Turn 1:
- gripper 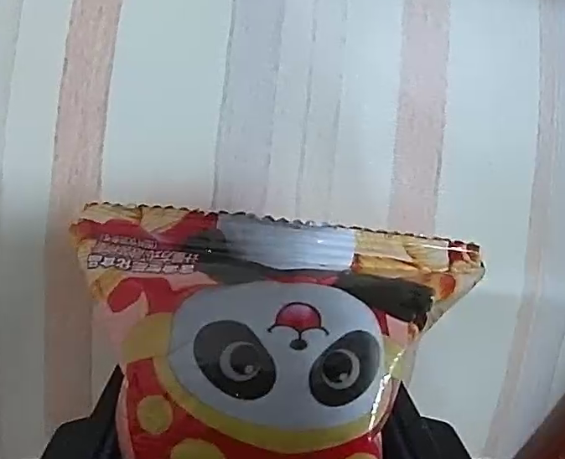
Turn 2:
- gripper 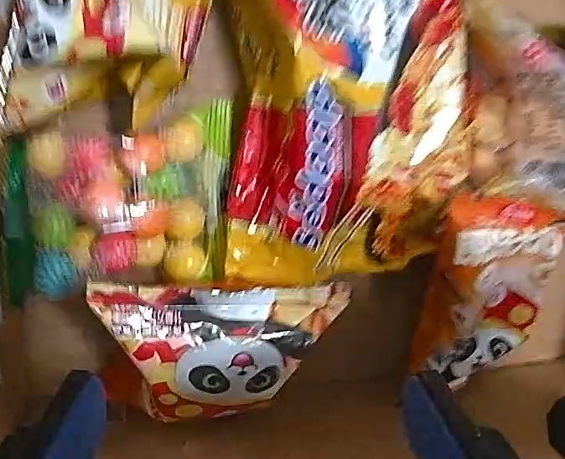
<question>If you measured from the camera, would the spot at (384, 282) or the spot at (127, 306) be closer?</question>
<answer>The spot at (127, 306).</answer>
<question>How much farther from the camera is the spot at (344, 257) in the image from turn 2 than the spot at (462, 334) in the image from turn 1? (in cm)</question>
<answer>7.7 cm.</answer>
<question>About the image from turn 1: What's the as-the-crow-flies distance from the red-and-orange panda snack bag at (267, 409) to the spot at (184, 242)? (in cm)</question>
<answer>3.6 cm.</answer>
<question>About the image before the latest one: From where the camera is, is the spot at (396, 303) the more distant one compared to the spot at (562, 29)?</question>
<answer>Nope.</answer>
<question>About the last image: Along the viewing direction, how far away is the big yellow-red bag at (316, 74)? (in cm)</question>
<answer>17.0 cm.</answer>
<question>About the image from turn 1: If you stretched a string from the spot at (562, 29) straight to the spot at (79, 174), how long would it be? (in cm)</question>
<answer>13.9 cm.</answer>
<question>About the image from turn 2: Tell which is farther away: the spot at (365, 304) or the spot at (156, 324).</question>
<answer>The spot at (365, 304).</answer>
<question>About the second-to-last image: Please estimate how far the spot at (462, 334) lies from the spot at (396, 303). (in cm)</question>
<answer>5.4 cm.</answer>
